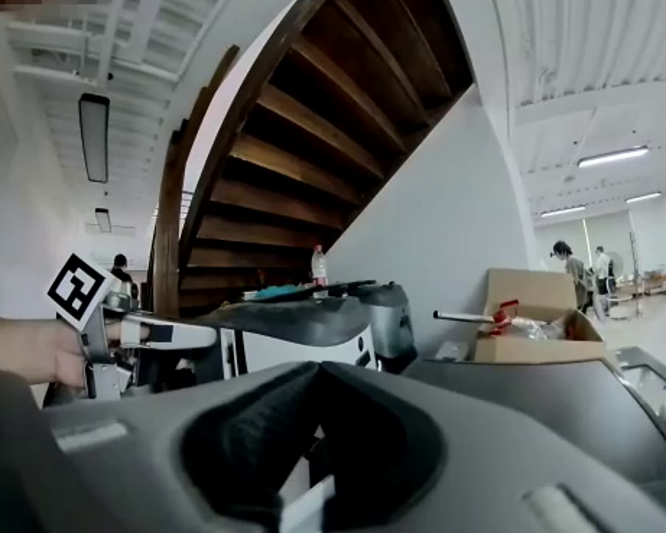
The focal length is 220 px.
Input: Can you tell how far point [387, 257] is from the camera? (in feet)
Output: The camera depth at point [387, 257] is 5.8 ft.
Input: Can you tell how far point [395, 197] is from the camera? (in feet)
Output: The camera depth at point [395, 197] is 5.6 ft.
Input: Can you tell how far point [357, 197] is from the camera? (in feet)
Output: The camera depth at point [357, 197] is 5.9 ft.
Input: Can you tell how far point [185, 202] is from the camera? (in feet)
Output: The camera depth at point [185, 202] is 5.2 ft.
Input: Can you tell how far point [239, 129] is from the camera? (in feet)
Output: The camera depth at point [239, 129] is 2.7 ft.
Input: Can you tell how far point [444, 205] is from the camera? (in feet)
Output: The camera depth at point [444, 205] is 4.9 ft.
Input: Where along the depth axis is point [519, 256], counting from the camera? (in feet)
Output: Along the camera's viewing axis, point [519, 256] is 4.0 ft out.
